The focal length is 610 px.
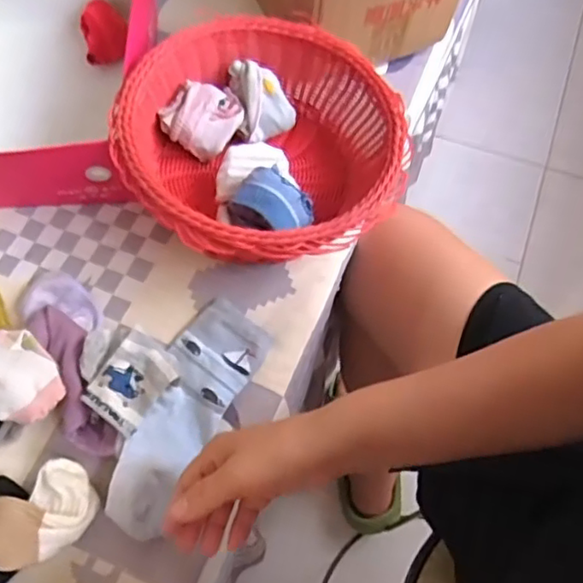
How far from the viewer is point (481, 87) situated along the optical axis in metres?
1.478

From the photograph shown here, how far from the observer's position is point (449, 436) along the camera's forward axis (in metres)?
0.415

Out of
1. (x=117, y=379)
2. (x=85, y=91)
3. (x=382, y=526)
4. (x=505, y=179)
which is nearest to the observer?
(x=117, y=379)

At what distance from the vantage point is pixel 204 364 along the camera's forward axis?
1.837ft

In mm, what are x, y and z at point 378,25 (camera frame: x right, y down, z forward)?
(93, -291, 662)

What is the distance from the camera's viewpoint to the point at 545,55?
61.07 inches

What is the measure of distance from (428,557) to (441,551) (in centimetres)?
1.2

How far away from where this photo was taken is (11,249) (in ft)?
2.018

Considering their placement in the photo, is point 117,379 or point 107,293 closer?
point 117,379

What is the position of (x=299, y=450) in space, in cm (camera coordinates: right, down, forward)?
(0.4, 10.5, 40.4)

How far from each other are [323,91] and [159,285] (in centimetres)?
29.6

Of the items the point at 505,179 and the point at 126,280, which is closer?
the point at 126,280

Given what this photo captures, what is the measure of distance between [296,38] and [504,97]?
3.433ft

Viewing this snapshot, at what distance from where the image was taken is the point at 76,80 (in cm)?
75.2

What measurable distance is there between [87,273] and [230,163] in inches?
7.16

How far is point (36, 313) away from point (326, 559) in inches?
23.40

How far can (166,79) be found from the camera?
626 millimetres

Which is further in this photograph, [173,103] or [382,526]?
[382,526]

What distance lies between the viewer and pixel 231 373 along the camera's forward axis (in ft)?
1.823

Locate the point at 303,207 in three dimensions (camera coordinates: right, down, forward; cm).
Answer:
(1.0, -8.0, 57.4)

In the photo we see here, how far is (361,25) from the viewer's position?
0.652 meters

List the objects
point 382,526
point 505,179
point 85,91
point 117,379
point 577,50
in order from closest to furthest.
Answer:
1. point 117,379
2. point 85,91
3. point 382,526
4. point 505,179
5. point 577,50

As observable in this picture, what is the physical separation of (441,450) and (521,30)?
141.3 cm
